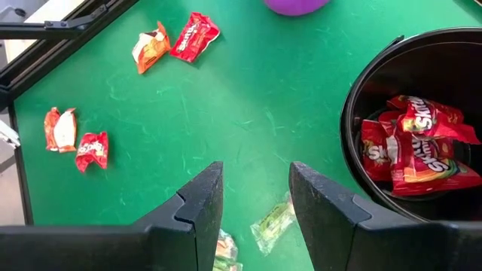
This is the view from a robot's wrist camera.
If the gripper traveled in a straight line from the camera to each object, which trip would be longer, the red candy packet at [375, 156] or the small red packet at [201, 31]?
Answer:
the small red packet
For the shortest reach from an image edge to the red candy packet at [375, 156], should the arm enter from the right or left edge?
Answer:
right
If I put my fingers on the right side of the red candy packet at [375, 156], from the camera's view, are they between the red candy packet at [375, 156] and the small red packet at [201, 31]?
Answer:
no
If a second camera were placed far out along the first camera's view direction, facing back at it, which object would it see as closer, the small red packet at [201, 31] or the red candy packet at [375, 156]?
Answer:
the small red packet
Which of the red candy packet at [375, 156] or the small red packet at [201, 31] has the larger y coordinate if y increases downward in the image?
Answer:
the red candy packet
